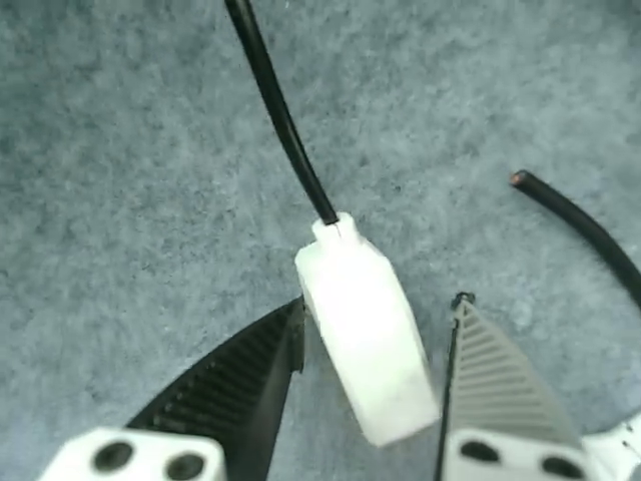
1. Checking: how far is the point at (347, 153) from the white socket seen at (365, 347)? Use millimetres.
Approximately 49 millimetres
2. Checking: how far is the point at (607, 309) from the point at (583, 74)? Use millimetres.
Approximately 63 millimetres
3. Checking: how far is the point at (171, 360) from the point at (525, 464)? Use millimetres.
Approximately 110 millimetres
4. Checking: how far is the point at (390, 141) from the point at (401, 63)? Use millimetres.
Approximately 18 millimetres
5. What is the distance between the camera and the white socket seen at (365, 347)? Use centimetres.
Approximately 11.2 centimetres
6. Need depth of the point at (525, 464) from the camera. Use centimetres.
Approximately 7.1 centimetres
